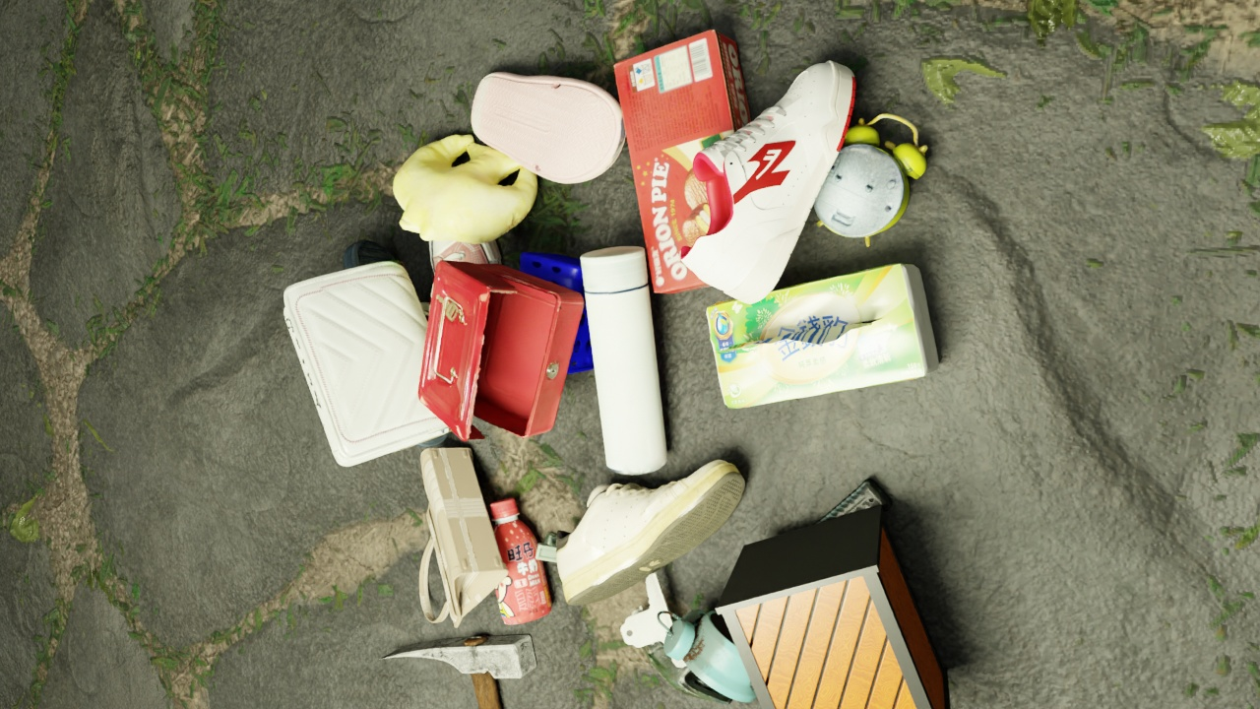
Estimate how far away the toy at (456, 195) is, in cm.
100.3
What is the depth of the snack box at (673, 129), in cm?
89.5
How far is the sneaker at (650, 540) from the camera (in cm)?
95.6
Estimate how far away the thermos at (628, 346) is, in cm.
92.5
